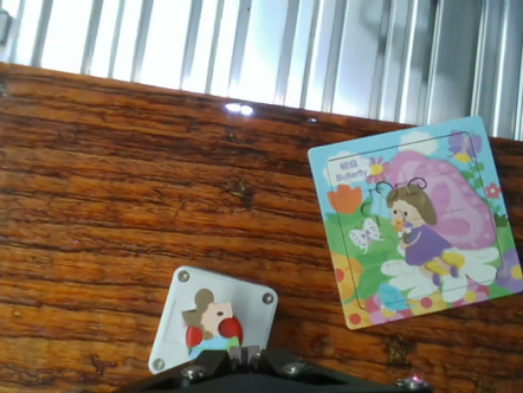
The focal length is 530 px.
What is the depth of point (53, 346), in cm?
40.7
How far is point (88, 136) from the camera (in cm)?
42.6
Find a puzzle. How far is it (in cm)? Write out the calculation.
Location: (414, 217)
Endpoints: (397, 132), (436, 310)
Span in pixels = sqrt((436 - 397)**2 + (310 - 132)**2) = 182 px
Actual span ~ 14.6 cm
Distance = focal length * actual span / span in pixels = 530 * 14.6 / 182 = 42.5 cm
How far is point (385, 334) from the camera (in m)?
0.424
